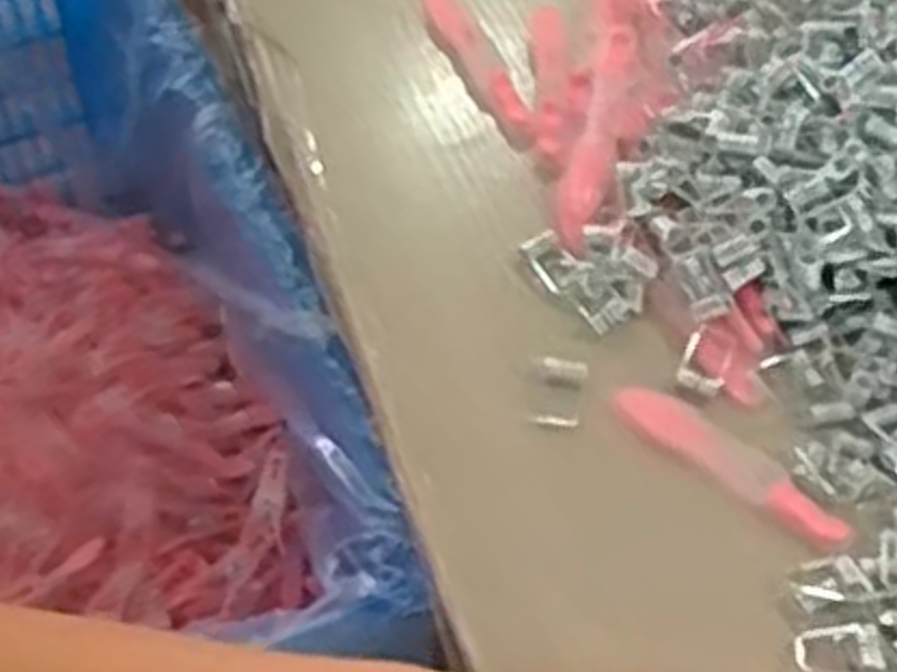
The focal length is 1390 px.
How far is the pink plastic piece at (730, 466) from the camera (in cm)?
43.0
